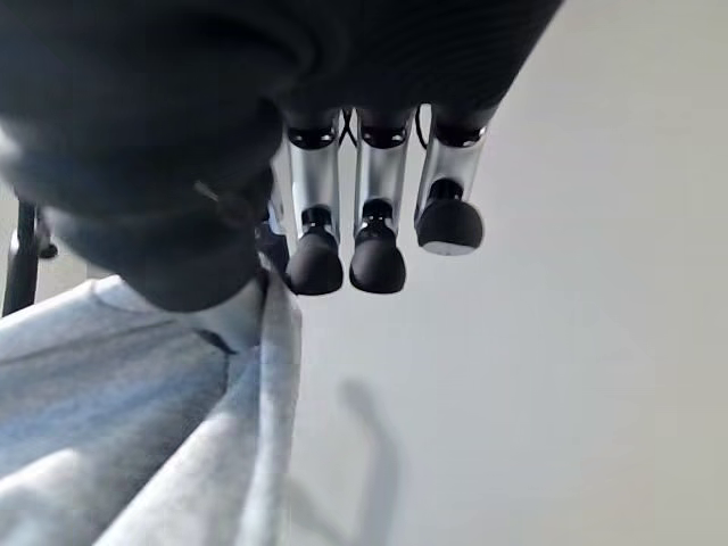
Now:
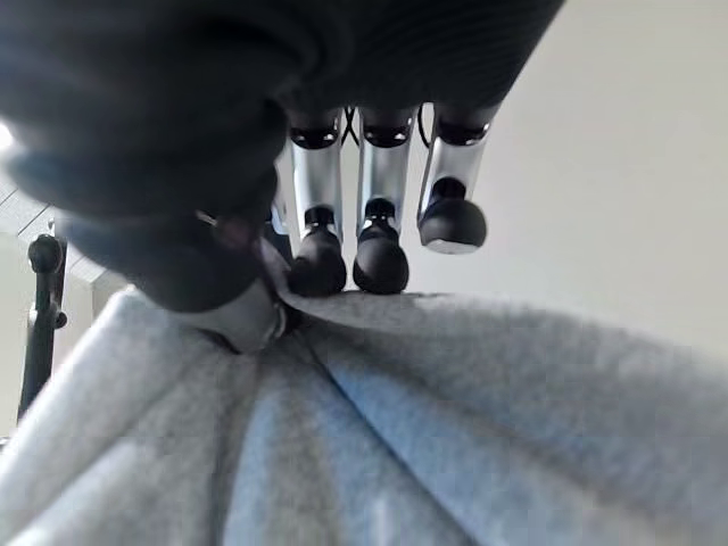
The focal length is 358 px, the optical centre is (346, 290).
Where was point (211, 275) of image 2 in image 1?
on the gripper
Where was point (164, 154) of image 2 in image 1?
on the gripper
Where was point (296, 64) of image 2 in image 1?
on the gripper
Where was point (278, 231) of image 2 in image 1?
on the gripper
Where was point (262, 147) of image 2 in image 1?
on the gripper
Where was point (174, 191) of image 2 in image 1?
on the gripper
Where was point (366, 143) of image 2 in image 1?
on the gripper
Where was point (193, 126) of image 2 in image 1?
on the gripper
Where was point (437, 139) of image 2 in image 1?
on the gripper
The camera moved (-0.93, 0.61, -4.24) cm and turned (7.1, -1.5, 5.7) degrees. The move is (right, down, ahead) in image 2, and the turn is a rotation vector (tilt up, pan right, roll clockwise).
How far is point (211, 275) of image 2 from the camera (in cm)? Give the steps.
Match in image 1: it moves with the camera, so can't triangulate
Depth ≈ 7.6 cm
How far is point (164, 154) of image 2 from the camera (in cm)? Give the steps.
Match in image 1: it moves with the camera, so can't triangulate
Depth ≈ 5.6 cm
